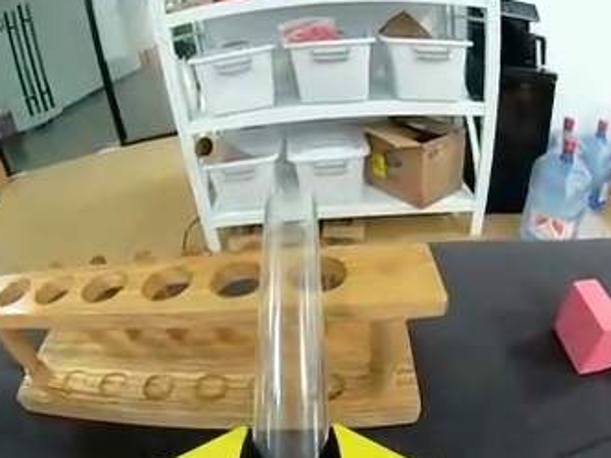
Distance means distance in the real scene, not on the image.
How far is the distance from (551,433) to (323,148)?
4.518 ft

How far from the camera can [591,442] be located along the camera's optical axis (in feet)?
0.46

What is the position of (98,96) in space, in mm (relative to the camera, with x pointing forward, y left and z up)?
(2967, 1790, 1227)

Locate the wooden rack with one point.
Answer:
(209,329)

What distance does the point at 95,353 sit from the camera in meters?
0.21

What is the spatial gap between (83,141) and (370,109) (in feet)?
9.71

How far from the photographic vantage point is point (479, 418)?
167mm

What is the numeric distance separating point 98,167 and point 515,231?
2.96 meters

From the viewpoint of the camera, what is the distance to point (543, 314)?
0.22 meters

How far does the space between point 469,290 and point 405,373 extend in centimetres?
9.8

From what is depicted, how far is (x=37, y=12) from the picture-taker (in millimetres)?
2434

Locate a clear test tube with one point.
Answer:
(287, 357)

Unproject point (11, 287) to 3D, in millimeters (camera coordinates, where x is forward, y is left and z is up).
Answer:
(161, 153, -24)

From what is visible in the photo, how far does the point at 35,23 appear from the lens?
2488mm

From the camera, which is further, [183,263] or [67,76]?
[67,76]

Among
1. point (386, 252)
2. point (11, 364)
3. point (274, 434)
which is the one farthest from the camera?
point (11, 364)

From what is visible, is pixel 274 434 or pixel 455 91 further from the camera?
pixel 455 91

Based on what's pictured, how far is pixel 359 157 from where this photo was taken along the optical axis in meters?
1.44

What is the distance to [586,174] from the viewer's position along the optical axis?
125.4 centimetres
